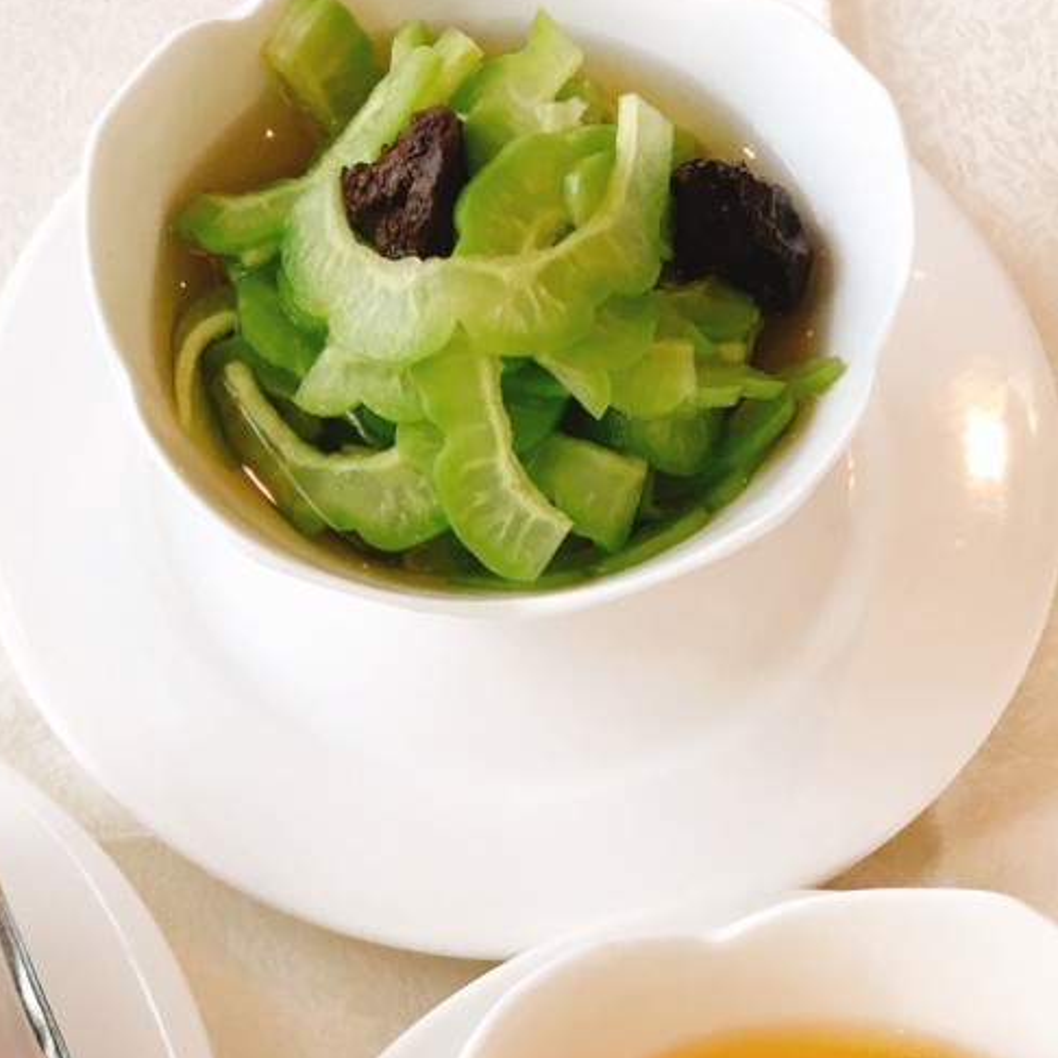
Prompt: What distance is the flower-shaped white bowl near (x=654, y=53) from the camera at? Give it in inches.
Response: 17.0 inches

Prompt: What would you say the width of the white saucer near (x=558, y=826) is? Give it in inches.
Response: 5.5 inches

